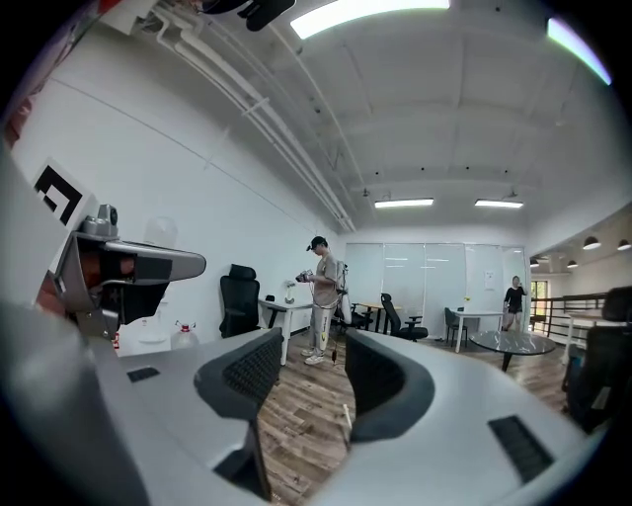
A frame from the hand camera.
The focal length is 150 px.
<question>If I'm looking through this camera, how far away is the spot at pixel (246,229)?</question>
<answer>1715 mm</answer>
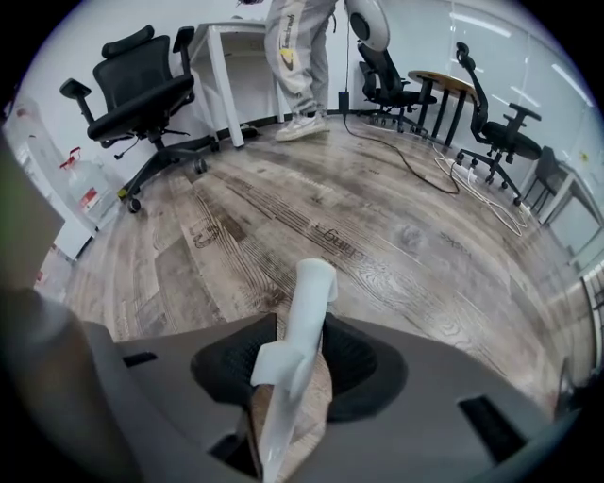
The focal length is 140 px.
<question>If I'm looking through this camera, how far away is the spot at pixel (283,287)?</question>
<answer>212 mm</answer>
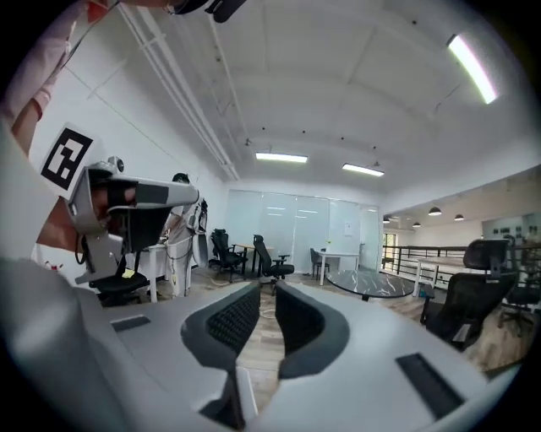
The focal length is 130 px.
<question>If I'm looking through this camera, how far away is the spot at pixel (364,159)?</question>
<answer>3092 mm</answer>
